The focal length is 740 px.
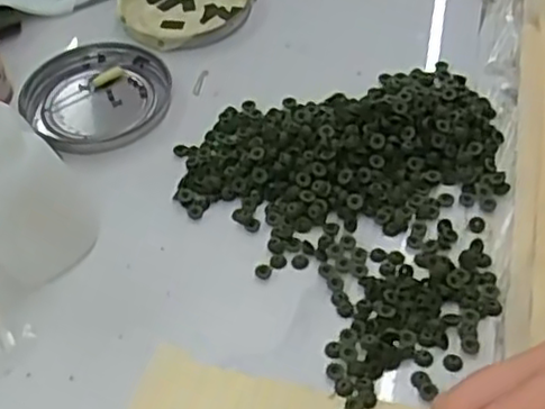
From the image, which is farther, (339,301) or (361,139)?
(361,139)

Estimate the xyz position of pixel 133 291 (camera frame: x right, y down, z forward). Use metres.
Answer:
(-0.059, 0.037, 0.313)

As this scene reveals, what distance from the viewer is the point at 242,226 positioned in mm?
334

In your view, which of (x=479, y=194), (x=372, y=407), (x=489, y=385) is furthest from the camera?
(x=479, y=194)

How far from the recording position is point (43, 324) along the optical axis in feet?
0.995

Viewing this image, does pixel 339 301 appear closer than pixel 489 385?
No

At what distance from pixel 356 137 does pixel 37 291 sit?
6.26 inches

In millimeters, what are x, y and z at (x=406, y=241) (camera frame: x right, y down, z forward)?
(58, 16, 326)

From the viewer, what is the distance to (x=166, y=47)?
0.419 metres

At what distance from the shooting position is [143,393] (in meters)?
0.281

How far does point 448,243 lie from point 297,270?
66mm

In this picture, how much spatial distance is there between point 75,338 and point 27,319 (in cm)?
2.4

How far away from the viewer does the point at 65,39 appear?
1.457 ft

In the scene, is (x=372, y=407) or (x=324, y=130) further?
(x=324, y=130)

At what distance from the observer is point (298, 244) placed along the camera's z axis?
32.5 cm

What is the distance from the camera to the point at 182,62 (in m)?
0.414

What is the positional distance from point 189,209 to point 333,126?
77 millimetres

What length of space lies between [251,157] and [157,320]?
0.302ft

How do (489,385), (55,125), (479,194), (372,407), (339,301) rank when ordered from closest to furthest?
(489,385) < (372,407) < (339,301) < (479,194) < (55,125)

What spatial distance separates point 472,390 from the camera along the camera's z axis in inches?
9.11

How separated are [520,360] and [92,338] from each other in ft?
0.537

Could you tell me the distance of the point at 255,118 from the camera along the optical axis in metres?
0.378

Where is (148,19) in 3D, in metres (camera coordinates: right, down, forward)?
(-0.074, -0.111, 0.443)
